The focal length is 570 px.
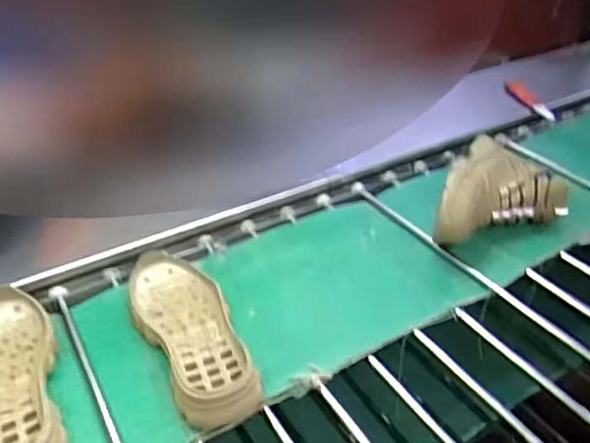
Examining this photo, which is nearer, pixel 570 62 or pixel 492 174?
pixel 492 174

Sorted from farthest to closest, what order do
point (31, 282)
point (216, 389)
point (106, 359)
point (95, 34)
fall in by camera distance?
1. point (95, 34)
2. point (31, 282)
3. point (106, 359)
4. point (216, 389)

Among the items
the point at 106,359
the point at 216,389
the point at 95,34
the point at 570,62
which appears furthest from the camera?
the point at 570,62

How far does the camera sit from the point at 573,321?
783 millimetres

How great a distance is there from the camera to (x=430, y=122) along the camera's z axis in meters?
1.274

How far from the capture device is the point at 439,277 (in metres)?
0.765

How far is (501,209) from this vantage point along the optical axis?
2.674 feet

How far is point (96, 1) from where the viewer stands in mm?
946

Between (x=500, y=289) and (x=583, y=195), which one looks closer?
(x=500, y=289)

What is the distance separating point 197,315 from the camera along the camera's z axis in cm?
70.5

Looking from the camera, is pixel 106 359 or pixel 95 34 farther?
pixel 95 34

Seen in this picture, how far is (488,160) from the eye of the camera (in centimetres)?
83.1

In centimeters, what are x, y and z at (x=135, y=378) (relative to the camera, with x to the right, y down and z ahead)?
(-18.2, 18.0, 67.1)

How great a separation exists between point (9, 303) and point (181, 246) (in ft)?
0.785

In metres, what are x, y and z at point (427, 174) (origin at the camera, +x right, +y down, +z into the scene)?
(0.238, -0.085, 1.015)

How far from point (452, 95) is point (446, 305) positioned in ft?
2.568

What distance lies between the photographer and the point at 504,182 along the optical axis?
0.821 meters

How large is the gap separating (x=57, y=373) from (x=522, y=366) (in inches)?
20.73

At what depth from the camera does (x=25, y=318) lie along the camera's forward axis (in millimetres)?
707

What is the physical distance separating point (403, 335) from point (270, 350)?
15.8cm

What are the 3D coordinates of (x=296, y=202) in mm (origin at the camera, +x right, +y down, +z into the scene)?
(3, -30, 936)

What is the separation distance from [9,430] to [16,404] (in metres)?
0.034

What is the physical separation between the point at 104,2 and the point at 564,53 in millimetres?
1169
